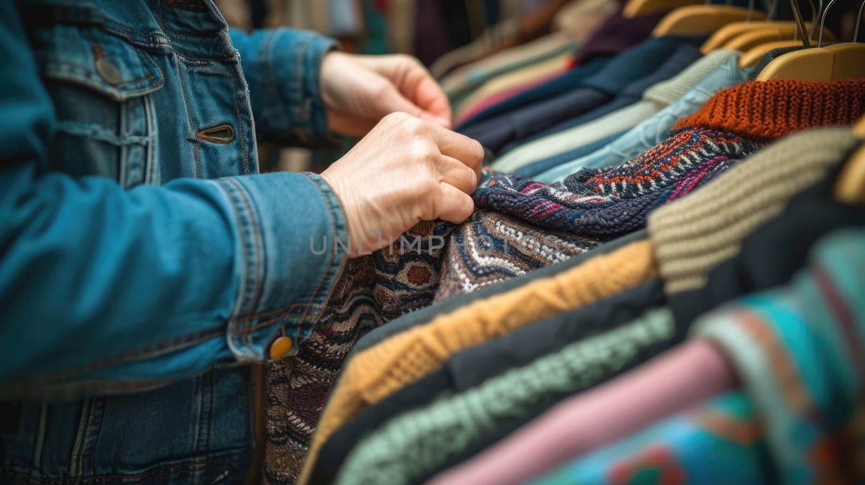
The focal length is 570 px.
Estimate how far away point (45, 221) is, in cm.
32.9
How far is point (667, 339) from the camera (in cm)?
30.9
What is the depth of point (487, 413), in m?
0.30
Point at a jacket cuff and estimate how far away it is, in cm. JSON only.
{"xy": [281, 257], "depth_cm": 38.2}
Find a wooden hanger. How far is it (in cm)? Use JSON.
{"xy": [700, 20], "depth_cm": 63.6}
